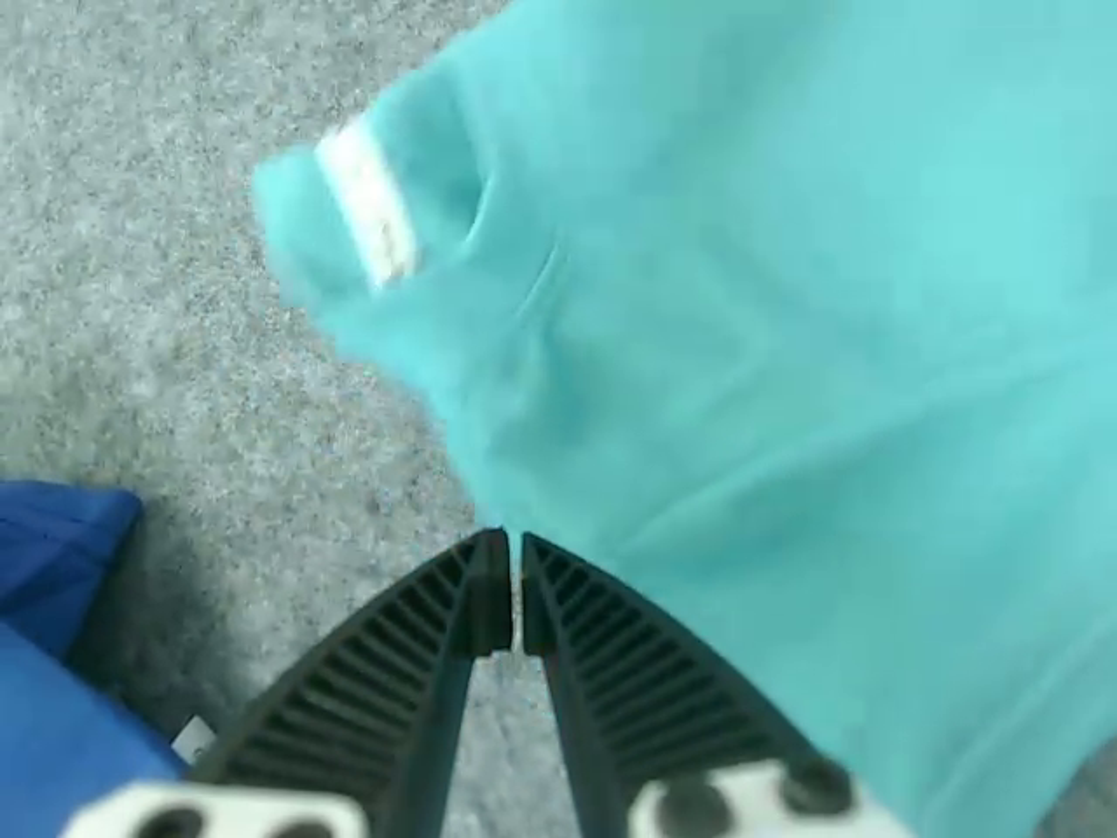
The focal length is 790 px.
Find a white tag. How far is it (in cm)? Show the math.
Position in the image: (370, 208)
Opposite edges: (341, 213), (399, 188)
Size in pixels = √((399 - 341)² + (213 - 188)²) = 63 px
Actual size ≈ 1.5 cm
Depth = focal length · actual size / size in pixels = 790 · 1.5 / 63 = 18.8 cm
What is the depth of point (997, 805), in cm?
14.5
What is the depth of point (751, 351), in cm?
16.4
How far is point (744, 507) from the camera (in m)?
0.160
